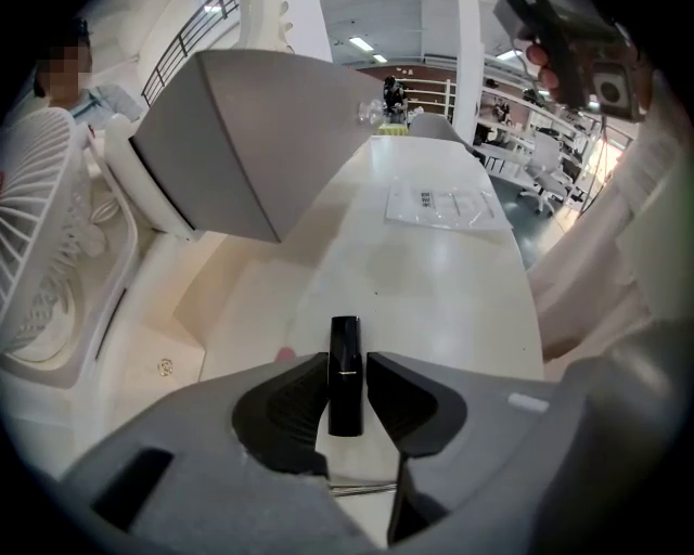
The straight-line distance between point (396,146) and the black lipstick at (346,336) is 46.8 cm.
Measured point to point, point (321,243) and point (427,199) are 15.7 cm apart.
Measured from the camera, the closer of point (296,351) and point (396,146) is point (296,351).
